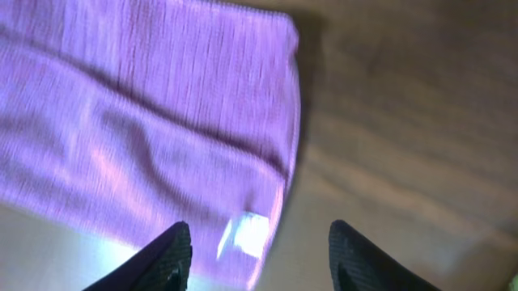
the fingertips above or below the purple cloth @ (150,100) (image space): Below.
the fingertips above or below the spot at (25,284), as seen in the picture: Above.
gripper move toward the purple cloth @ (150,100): Left 0.068 m; up 0.027 m; forward 0.090 m.
